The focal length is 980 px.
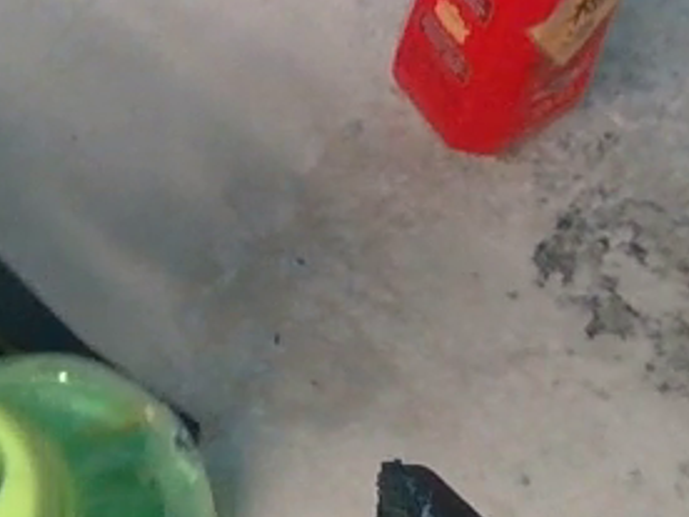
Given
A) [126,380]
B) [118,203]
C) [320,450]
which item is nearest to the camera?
[126,380]

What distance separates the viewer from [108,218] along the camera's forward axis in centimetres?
37.5

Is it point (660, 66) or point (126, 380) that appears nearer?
point (126, 380)

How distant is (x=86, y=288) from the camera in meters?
0.366

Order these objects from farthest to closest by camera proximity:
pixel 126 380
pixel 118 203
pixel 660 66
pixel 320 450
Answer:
pixel 660 66
pixel 118 203
pixel 320 450
pixel 126 380

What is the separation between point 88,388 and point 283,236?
0.196 metres

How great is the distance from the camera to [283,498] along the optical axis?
348 millimetres

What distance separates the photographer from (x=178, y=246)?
0.373 meters

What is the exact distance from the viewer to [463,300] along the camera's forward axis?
0.373 metres

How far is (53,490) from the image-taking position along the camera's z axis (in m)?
0.135

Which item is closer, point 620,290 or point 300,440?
point 300,440

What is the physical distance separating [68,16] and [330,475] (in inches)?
8.52

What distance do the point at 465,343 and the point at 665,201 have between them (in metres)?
0.094

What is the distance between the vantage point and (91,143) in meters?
0.384

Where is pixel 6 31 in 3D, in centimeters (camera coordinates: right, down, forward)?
(-14.4, -9.7, 39.7)

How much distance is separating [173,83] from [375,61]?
0.271 ft

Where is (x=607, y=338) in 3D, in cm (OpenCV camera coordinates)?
(9.1, 2.8, 37.2)

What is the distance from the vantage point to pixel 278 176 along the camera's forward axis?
0.384 meters

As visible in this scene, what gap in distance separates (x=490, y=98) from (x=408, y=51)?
0.041m

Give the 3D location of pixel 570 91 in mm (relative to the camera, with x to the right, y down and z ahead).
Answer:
(79, -60, 366)

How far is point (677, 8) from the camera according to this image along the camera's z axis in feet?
1.357

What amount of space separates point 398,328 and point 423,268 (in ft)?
0.082

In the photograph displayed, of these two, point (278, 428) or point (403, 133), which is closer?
point (278, 428)
